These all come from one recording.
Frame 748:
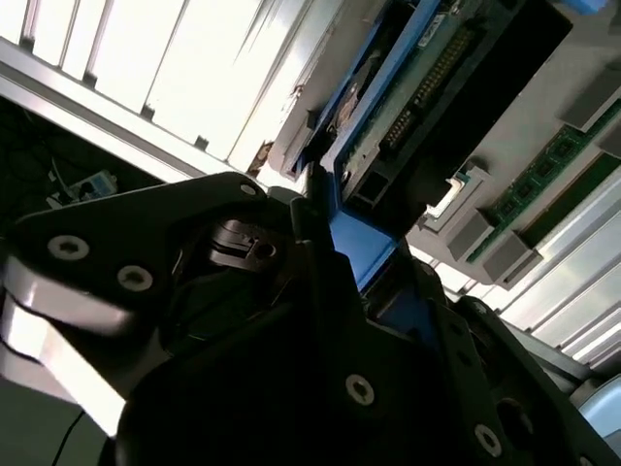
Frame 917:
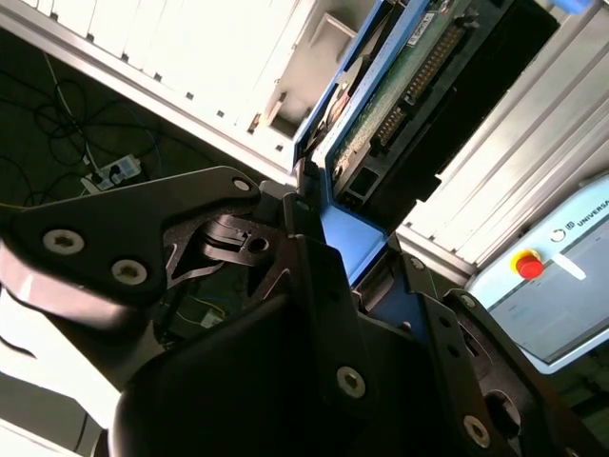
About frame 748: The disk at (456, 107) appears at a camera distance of 11.2 cm.
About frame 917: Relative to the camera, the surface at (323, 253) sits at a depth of 9.6 cm.
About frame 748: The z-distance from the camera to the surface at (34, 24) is 23.1 cm.
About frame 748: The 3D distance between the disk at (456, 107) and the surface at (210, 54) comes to 17.9 cm.
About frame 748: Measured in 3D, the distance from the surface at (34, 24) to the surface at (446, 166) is 26.0 cm.
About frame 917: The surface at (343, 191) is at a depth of 13.5 cm.
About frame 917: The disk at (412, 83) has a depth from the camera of 12.0 cm.
